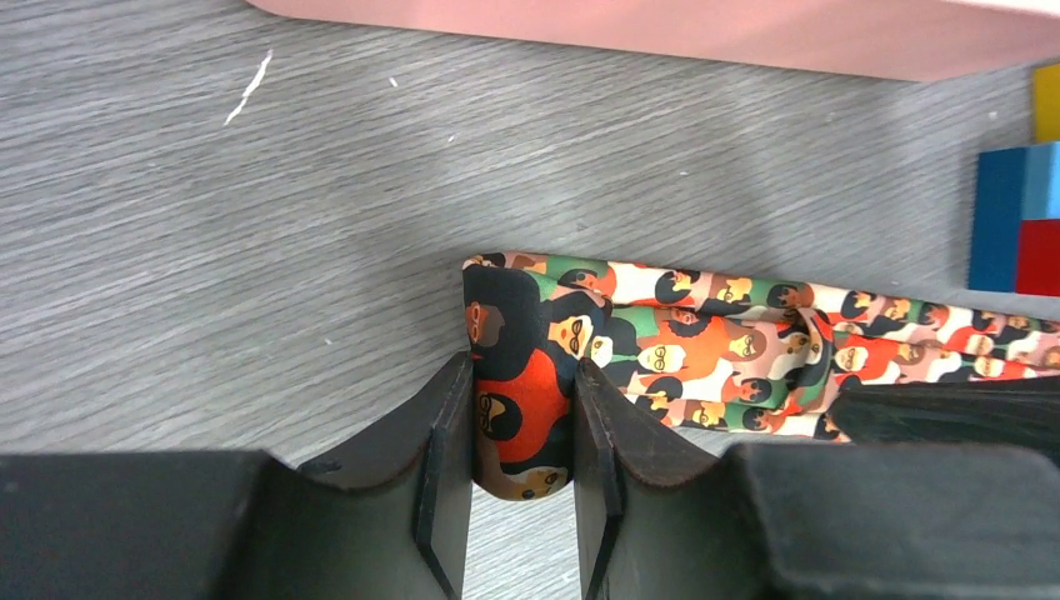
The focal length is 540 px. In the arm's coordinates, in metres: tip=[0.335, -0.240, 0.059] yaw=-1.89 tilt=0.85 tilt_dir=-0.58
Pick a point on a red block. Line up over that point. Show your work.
Red block: pixel (1043, 280)
Where the gripper would land: (518, 367)
Gap right in the image ≈ 0.232 m
Gap up in the image ≈ 0.023 m
Image right, in the arm's axes = (cos(yaw), sin(yaw)) = (cos(-1.89), sin(-1.89)) = (-0.314, -0.949)
Image up, in the arm's axes = (-sin(yaw), cos(yaw)) = (0.949, -0.314)
Move = gap right * image right + gap up * image up = 0.232 * (-0.314, -0.949) + 0.023 * (0.949, -0.314) = (-0.051, -0.227) m
New position = tip + move = (0.335, -0.240) + (-0.051, -0.227) = (0.284, -0.467) m
Length of the move = sqrt((-0.051)^2 + (-0.227)^2) = 0.233 m
Lined up before the move (within 0.02 m)? 0.233 >= 0.02, so no
